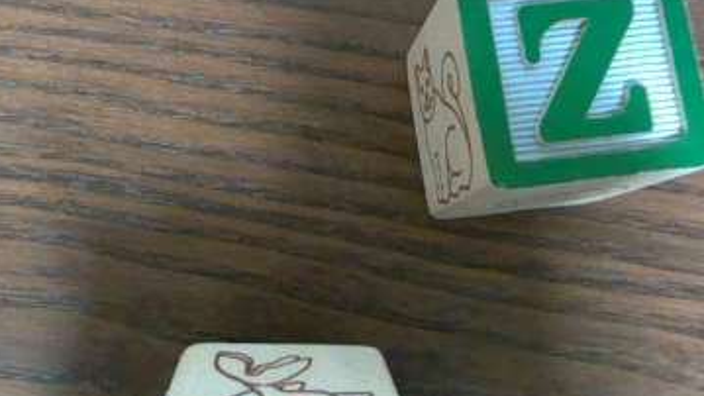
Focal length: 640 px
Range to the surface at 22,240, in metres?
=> approximately 0.101 m
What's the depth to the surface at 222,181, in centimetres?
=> approximately 10.8 cm
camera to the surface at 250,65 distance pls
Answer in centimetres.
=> approximately 11.1 cm
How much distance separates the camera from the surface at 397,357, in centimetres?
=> approximately 10.7 cm
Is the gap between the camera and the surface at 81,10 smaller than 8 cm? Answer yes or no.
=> no
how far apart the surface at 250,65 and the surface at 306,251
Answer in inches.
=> approximately 1.3 in
